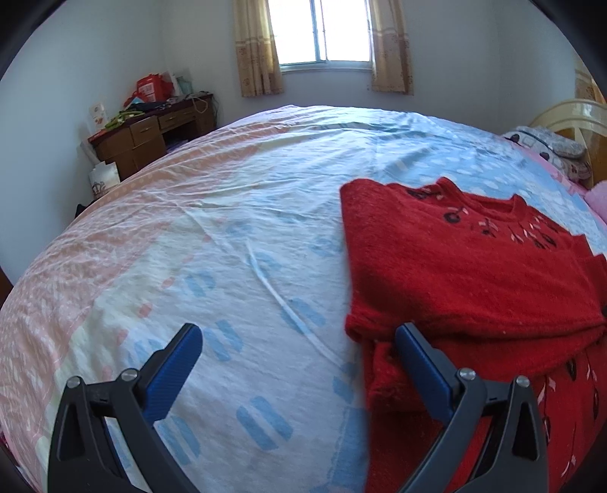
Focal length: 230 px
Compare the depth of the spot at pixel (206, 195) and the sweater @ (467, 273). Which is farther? The spot at pixel (206, 195)
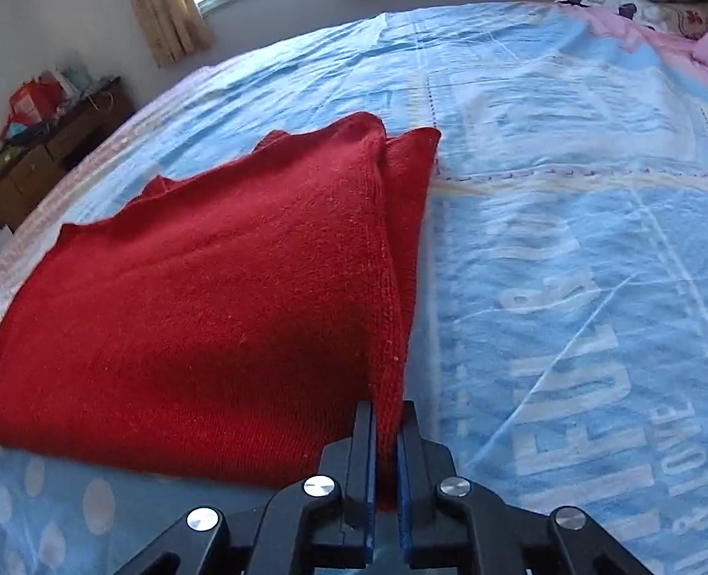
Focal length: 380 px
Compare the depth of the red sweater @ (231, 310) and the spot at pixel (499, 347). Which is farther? The red sweater @ (231, 310)
